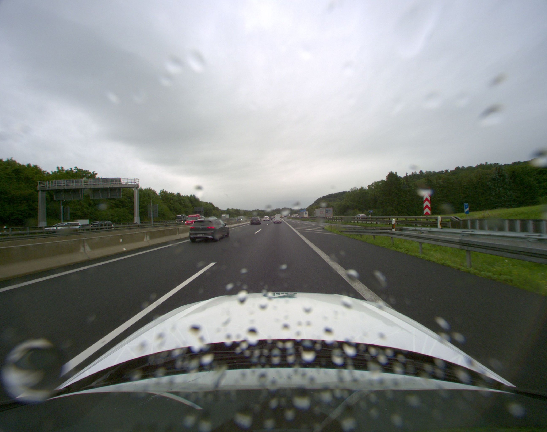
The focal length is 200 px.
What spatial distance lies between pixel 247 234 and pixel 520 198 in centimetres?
8761

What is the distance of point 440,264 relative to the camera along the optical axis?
6188mm

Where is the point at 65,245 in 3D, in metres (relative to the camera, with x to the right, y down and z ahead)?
(-7.10, 1.03, 6.87)

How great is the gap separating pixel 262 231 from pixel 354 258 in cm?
1406

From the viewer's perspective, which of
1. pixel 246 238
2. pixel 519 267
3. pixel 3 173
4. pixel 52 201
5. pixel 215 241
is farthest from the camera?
pixel 52 201

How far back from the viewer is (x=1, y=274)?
517cm

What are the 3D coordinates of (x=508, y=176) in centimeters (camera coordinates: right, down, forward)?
(7214, -1188, 6393)

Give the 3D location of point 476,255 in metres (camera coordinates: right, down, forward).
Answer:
(6.59, 1.34, 6.77)

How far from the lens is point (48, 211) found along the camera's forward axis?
40.7 metres

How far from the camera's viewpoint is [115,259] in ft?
25.2

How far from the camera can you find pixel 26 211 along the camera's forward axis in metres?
35.1

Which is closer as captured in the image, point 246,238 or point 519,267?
point 519,267

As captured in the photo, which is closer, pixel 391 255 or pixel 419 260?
pixel 419 260

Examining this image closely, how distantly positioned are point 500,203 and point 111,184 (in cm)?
10301

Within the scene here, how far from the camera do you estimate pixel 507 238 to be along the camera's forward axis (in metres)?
7.35

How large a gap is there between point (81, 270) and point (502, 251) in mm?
11312

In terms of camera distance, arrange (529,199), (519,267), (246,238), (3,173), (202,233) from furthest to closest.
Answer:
1. (529,199)
2. (3,173)
3. (246,238)
4. (202,233)
5. (519,267)

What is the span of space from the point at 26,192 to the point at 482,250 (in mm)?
55385

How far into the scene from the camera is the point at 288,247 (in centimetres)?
986

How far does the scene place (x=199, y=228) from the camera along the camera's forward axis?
11477 millimetres

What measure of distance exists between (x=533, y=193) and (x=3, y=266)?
10001 centimetres

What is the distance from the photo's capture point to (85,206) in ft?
152

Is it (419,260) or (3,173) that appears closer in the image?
(419,260)
